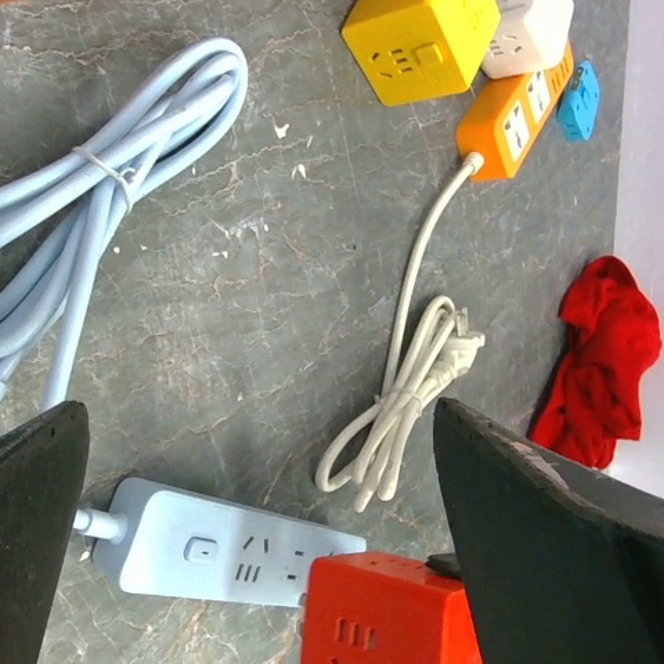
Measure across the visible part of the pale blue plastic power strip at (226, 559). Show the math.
True size ≈ 4.5 cm
Edge pixels: (216, 599), (241, 504)
Apparent size = √((241 - 216)² + (599 - 504)²) = 98 px
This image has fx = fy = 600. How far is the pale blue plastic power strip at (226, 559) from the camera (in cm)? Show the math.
Depth = focal length · true size / apparent size = 600 · 4.5 / 98 = 27.6 cm
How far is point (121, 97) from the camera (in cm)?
24.8
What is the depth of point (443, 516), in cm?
49.0
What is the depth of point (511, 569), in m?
0.10
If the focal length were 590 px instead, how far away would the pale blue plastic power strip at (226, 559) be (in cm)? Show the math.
Depth = focal length · true size / apparent size = 590 · 4.5 / 98 = 27.1 cm
